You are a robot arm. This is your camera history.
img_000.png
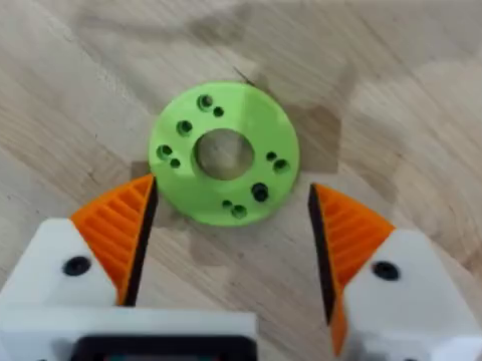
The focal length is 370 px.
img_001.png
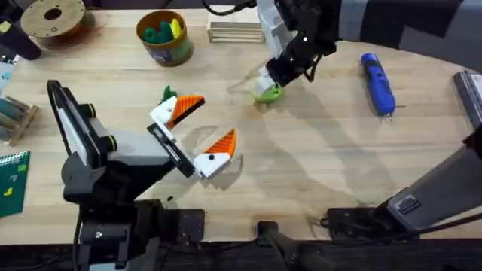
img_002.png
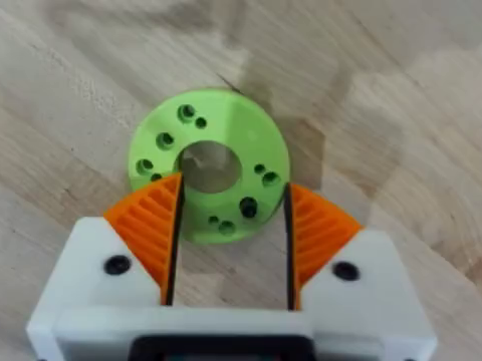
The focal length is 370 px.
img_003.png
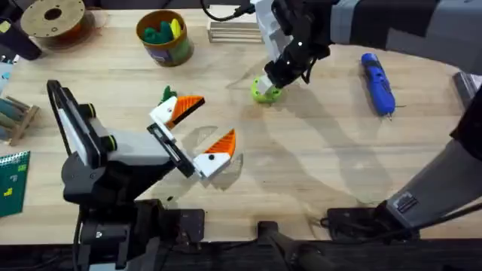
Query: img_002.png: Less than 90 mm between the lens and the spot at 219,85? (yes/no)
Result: no
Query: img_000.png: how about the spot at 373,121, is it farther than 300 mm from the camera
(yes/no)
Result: no
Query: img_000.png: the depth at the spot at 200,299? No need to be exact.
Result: 270 mm
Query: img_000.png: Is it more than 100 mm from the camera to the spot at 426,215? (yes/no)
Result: yes
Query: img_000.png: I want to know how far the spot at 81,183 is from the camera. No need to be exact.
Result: 242 mm
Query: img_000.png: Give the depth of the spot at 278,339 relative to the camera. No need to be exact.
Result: 280 mm
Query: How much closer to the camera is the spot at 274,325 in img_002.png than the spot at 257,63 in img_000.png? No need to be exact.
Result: 108 mm
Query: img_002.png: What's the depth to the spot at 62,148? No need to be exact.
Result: 214 mm
